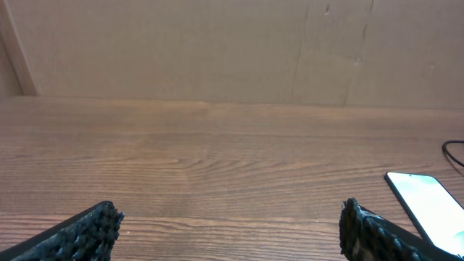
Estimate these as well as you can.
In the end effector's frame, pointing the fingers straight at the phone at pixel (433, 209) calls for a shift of 271 millimetres to the right and 161 millimetres down.
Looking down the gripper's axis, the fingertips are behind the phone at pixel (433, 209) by 165 millimetres.
